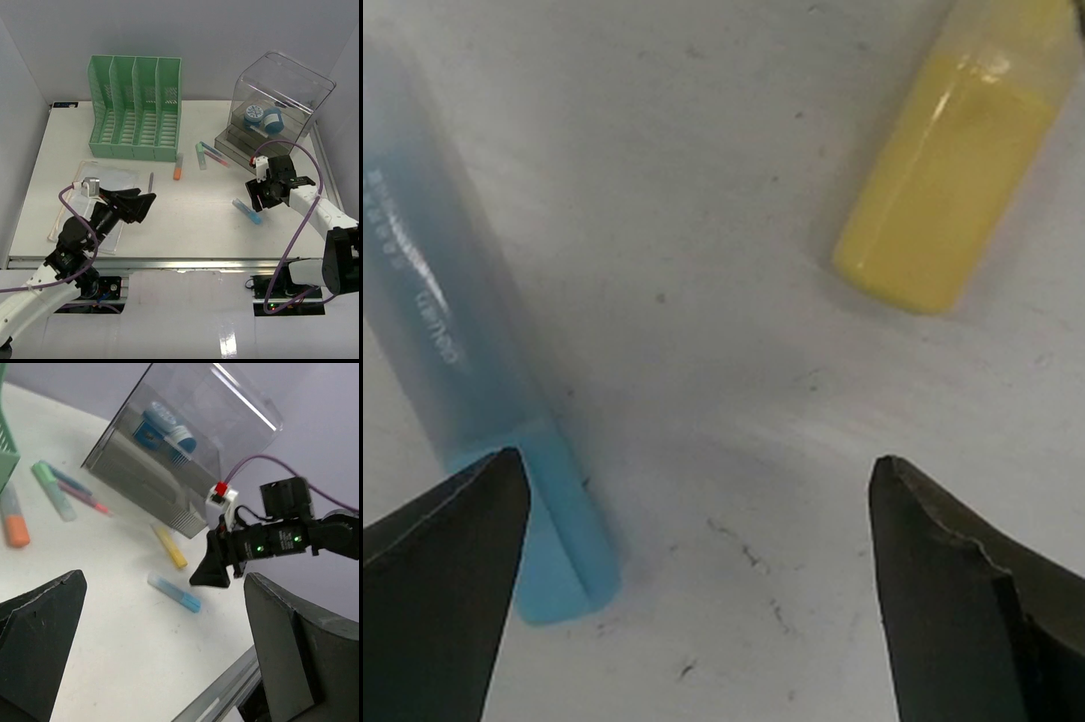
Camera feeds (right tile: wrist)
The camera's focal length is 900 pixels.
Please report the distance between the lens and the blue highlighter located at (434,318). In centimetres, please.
16.1
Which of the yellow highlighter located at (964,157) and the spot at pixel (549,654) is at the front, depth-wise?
yellow highlighter located at (964,157)
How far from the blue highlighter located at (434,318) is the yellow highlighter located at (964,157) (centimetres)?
9.6
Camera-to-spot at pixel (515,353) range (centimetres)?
17.2
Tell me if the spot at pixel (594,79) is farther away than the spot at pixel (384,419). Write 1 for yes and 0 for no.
0
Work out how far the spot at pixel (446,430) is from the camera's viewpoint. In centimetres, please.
17.1
